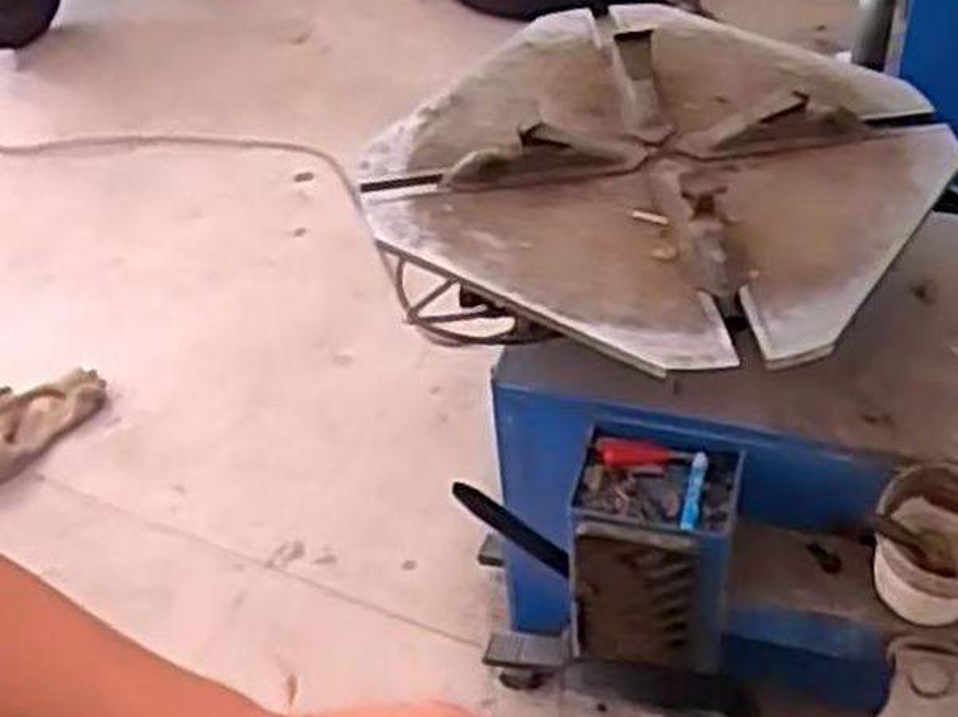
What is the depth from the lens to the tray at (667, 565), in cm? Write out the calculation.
Opposite edges: (656, 439), (656, 667)
Real span across the line of sight ~ 23.3 cm
Span in pixels = 667 - 439 = 228 px
Focal length ~ 1210 px
Distance = focal length * real span / span in pixels = 1210 * 23.3 / 228 = 123.7 cm
